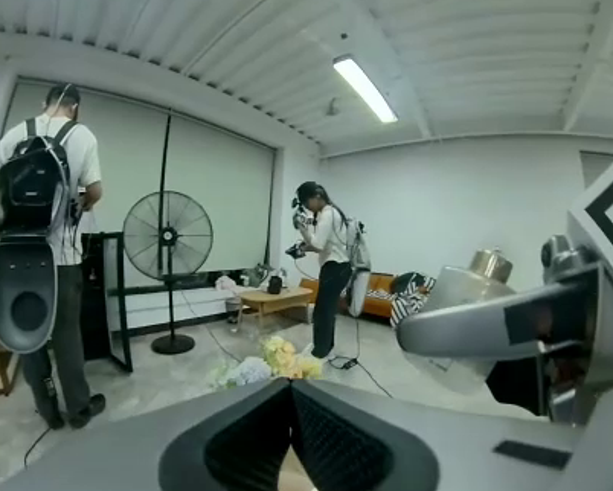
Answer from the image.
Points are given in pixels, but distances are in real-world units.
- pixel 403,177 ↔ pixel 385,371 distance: 280 centimeters
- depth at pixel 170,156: 232 centimeters
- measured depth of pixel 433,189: 314 centimeters
